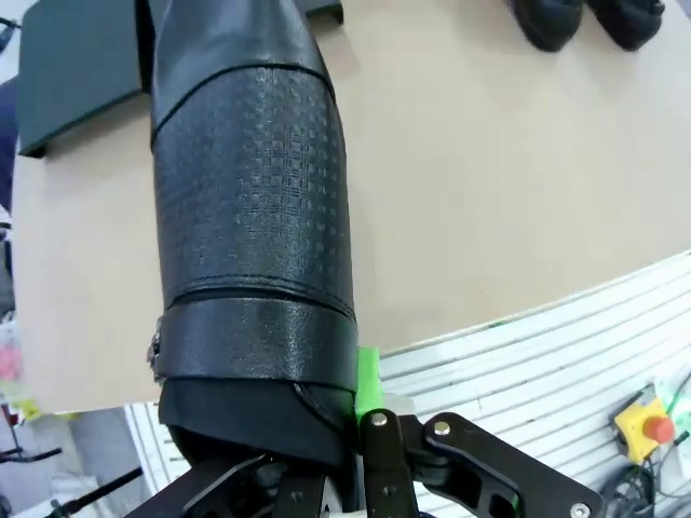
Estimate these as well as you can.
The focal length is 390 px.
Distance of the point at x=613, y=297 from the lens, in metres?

0.503 metres

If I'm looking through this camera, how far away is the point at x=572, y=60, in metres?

0.413 metres

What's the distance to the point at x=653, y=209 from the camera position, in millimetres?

383 millimetres

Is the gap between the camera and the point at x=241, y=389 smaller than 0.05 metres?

No

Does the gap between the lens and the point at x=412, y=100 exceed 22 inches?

No

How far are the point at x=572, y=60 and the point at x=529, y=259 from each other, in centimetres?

28.8 centimetres

